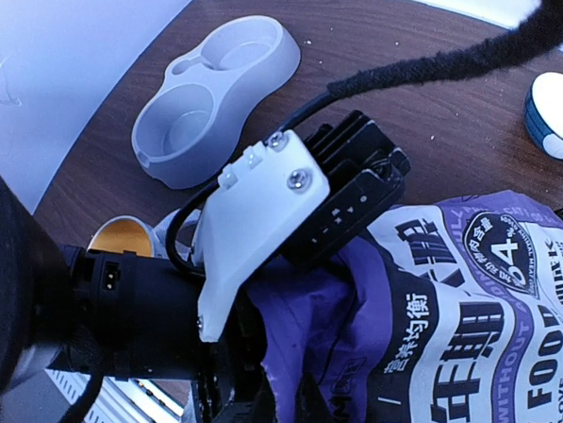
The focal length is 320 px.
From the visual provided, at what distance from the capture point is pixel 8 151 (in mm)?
448

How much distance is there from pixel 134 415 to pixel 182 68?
49.3cm

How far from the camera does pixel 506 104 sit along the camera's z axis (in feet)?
1.114

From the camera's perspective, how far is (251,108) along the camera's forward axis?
42.8 cm

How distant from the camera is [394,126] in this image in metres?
0.368

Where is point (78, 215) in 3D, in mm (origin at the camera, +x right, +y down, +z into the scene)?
(-333, 7, 454)

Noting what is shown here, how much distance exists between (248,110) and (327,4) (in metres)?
0.279

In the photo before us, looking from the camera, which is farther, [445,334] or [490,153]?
[490,153]

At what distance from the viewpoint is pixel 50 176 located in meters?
0.529

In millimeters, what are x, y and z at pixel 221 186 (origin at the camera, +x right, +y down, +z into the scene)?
(-24, -10, 123)

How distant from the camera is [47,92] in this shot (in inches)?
18.68

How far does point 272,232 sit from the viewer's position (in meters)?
0.093

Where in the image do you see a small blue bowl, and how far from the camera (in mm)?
(554, 115), 255 mm

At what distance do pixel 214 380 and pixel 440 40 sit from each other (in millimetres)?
520

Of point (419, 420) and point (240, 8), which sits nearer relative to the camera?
point (419, 420)

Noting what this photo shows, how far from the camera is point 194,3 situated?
61.6 cm

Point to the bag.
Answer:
(449,318)

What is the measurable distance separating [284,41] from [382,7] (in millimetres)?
213

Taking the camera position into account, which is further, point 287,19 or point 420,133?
point 287,19
